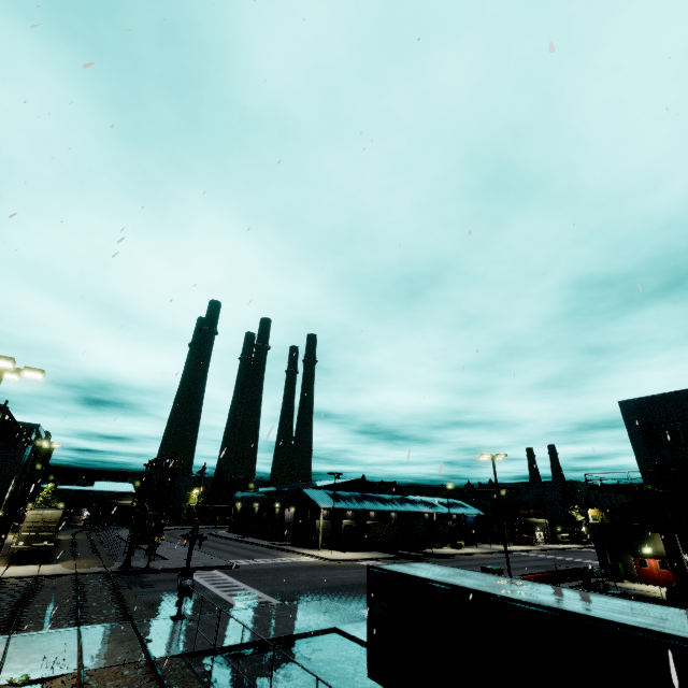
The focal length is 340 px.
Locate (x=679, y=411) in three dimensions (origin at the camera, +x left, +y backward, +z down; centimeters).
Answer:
(-2718, -2783, 544)

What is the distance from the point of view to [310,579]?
2928 cm

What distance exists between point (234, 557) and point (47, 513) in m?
19.3

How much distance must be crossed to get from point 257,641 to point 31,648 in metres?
8.46

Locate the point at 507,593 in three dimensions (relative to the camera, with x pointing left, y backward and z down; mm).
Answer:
(-3865, -8109, 5892)

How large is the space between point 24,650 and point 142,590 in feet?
39.5

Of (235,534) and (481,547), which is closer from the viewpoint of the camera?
(481,547)

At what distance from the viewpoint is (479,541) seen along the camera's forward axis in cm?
7419

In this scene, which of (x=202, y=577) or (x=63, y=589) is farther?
(x=202, y=577)

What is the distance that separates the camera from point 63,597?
21.0 meters

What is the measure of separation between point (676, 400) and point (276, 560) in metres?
41.8

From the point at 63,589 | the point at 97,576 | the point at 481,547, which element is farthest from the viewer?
the point at 481,547

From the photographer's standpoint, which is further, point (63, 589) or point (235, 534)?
point (235, 534)

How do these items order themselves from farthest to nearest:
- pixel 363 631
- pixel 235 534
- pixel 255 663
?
1. pixel 235 534
2. pixel 363 631
3. pixel 255 663

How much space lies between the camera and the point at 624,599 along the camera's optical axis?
26.2 ft

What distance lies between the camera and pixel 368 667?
1043cm

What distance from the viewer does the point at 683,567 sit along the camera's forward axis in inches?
992

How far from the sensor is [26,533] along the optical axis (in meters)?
30.5

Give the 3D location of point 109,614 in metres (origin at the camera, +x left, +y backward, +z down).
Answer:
(12.24, -17.92, 14.09)

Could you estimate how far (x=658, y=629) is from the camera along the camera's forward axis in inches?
230

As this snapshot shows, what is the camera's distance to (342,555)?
43875mm

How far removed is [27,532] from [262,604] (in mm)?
24909

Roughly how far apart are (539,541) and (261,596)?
2984 inches
